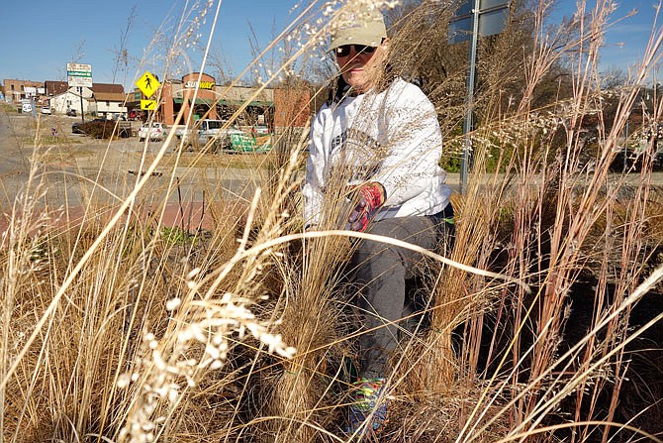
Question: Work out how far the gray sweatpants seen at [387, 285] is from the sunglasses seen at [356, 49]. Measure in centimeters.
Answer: 87.7 centimeters

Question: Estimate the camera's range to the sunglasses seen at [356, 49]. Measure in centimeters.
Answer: 234.7 centimeters

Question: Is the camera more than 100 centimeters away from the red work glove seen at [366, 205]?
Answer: Yep

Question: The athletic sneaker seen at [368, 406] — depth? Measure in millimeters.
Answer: 1838 millimeters

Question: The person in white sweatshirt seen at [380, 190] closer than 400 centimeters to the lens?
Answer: Yep

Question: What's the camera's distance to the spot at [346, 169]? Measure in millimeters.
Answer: 1994 millimeters

